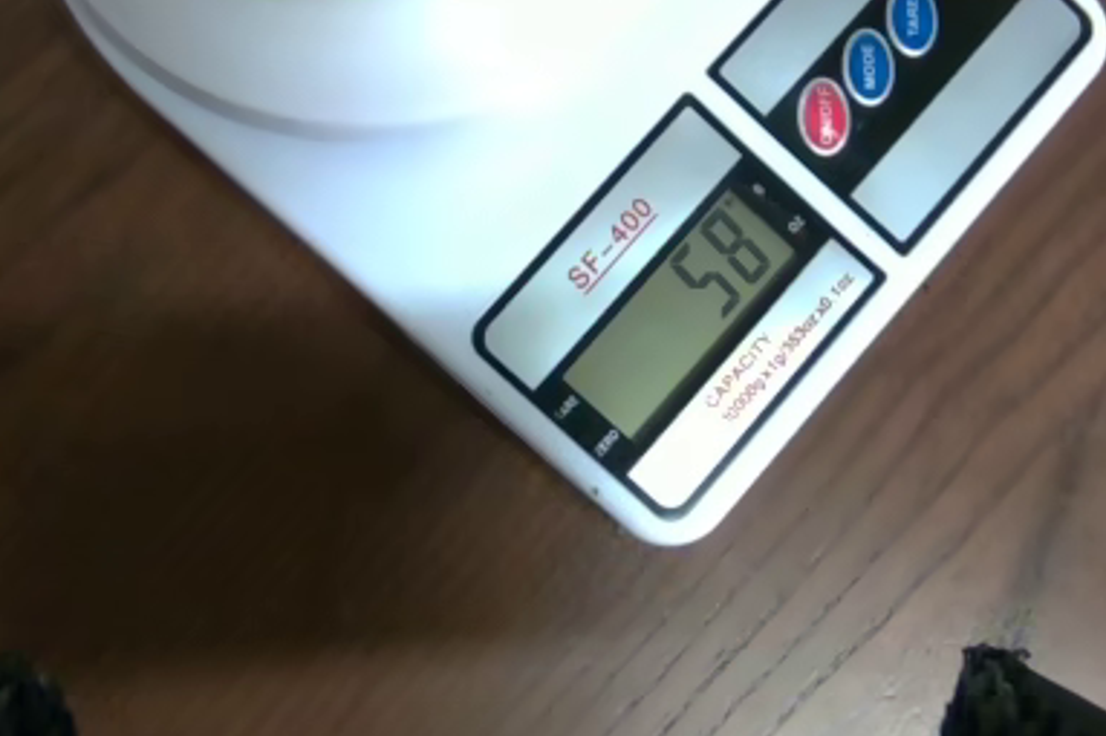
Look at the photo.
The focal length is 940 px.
- To move the display to the centre of the picture, should it be slid left or right?
- Left.
- Would panning the wrist camera slightly right bring the display nearer the image centre?
- Yes.
